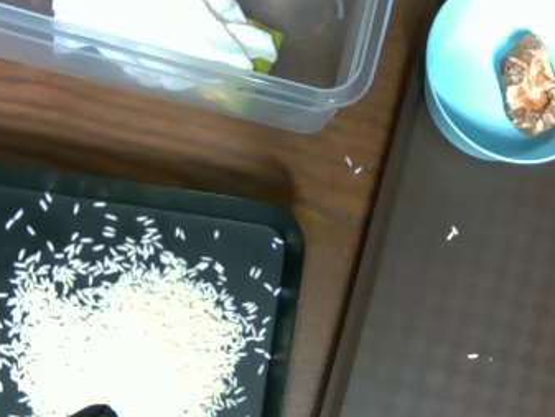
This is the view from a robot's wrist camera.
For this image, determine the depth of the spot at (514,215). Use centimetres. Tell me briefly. The spot at (514,215) is at a depth of 35 centimetres.
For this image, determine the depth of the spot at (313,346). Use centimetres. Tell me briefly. The spot at (313,346) is at a depth of 34 centimetres.
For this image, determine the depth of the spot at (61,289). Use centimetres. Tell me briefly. The spot at (61,289) is at a depth of 33 centimetres.
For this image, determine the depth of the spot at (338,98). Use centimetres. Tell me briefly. The spot at (338,98) is at a depth of 26 centimetres.
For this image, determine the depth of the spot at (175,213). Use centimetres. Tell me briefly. The spot at (175,213) is at a depth of 34 centimetres.
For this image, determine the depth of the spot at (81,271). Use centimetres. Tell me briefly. The spot at (81,271) is at a depth of 34 centimetres.
